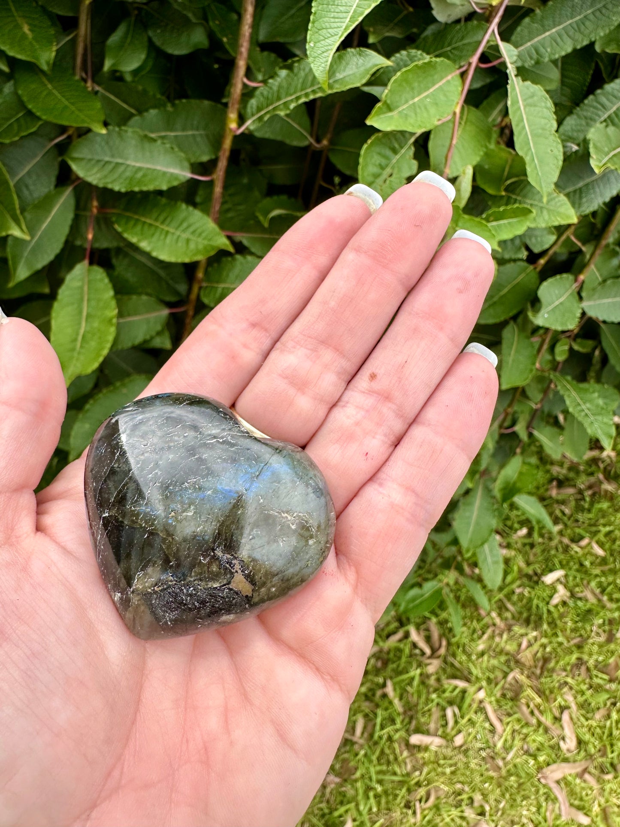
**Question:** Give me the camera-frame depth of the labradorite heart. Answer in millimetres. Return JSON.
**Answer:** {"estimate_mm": 217}

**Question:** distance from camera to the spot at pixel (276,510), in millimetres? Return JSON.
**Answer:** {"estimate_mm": 220}

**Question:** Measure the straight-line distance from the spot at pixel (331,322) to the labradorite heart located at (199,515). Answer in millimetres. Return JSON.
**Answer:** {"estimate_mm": 68}

